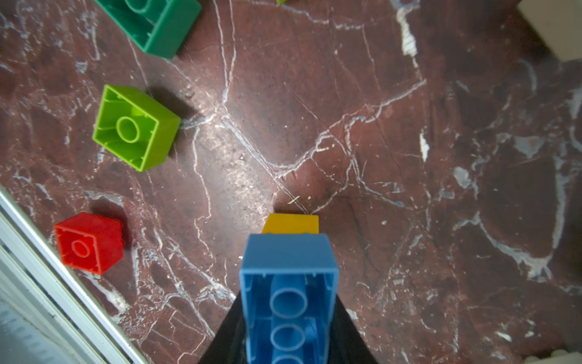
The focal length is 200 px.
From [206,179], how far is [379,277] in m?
0.13

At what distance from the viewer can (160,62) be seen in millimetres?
120

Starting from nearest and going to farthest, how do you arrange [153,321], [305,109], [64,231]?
1. [305,109]
2. [64,231]
3. [153,321]

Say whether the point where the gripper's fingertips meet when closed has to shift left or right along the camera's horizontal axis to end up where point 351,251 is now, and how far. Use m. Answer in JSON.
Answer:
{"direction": "right", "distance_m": 0.043}

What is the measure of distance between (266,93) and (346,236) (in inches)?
3.84

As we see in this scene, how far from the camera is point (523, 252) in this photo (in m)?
0.12

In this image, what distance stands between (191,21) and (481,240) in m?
0.20

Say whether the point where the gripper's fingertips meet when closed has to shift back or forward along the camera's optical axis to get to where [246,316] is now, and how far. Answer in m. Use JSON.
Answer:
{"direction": "back", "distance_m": 0.022}

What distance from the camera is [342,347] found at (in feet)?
0.20

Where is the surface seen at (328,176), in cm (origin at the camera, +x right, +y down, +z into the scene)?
(2.6, -0.1, 12.6)

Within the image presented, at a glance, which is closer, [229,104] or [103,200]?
[229,104]

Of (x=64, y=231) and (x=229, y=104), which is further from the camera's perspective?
(x=64, y=231)

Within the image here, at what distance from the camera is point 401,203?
124 mm

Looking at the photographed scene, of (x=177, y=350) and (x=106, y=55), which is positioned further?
(x=177, y=350)

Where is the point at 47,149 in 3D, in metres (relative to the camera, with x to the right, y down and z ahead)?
(-0.175, -0.020, 0.150)

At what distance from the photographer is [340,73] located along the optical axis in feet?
0.35

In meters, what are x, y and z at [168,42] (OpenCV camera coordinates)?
(-0.059, -0.064, 0.102)

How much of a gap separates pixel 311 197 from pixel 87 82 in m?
0.16

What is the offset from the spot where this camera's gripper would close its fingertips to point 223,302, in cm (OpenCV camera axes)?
(-5.3, 4.5, 7.5)

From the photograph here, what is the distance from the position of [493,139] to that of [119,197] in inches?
9.49

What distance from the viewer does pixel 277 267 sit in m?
0.07

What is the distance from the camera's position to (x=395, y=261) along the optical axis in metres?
0.14

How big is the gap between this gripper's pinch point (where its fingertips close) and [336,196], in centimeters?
6.1

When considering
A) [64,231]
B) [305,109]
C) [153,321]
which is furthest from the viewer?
[153,321]

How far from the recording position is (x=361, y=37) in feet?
0.34

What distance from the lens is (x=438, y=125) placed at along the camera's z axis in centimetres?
10.9

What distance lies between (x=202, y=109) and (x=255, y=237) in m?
0.08
